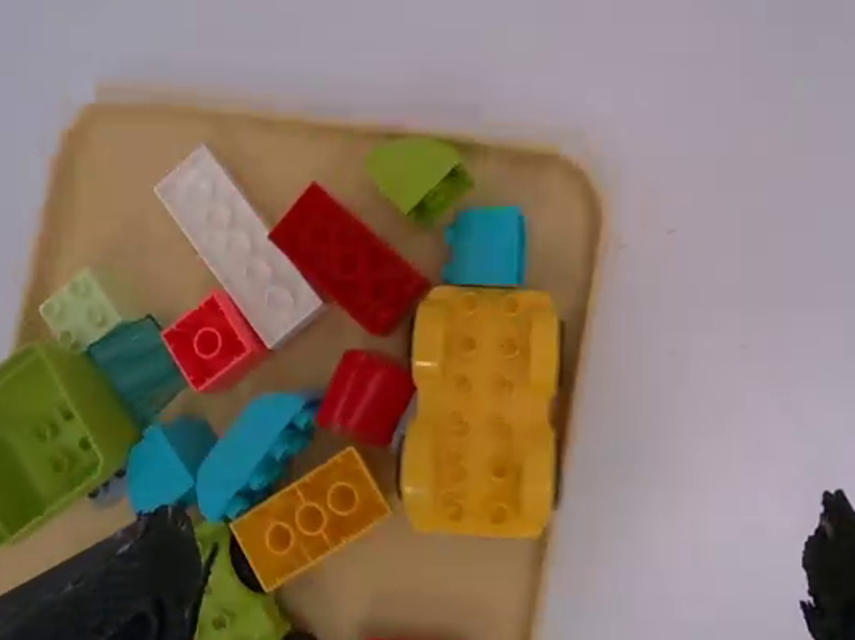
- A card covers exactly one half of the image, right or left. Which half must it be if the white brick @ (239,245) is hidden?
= left
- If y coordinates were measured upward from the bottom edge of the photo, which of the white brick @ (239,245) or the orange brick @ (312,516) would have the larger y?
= the white brick
